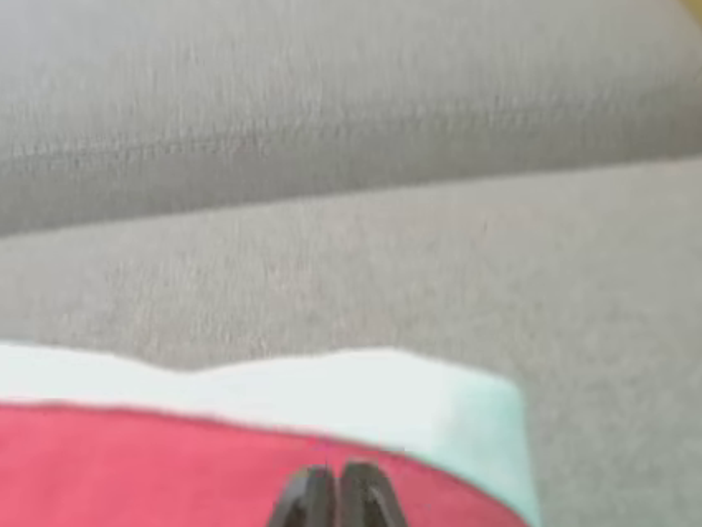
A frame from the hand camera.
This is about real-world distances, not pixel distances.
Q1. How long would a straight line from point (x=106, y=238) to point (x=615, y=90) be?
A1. approx. 27.9 centimetres

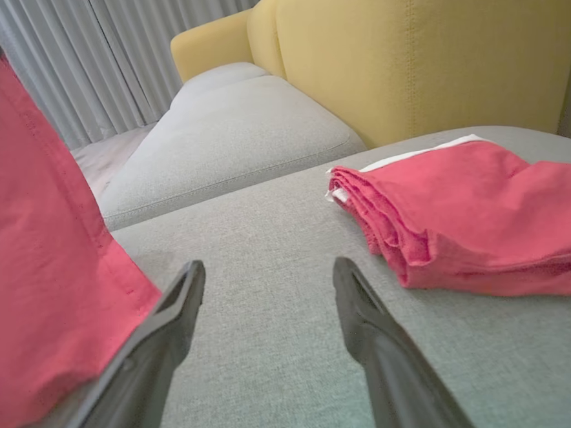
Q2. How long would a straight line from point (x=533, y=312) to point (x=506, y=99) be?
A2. approx. 49.5 centimetres

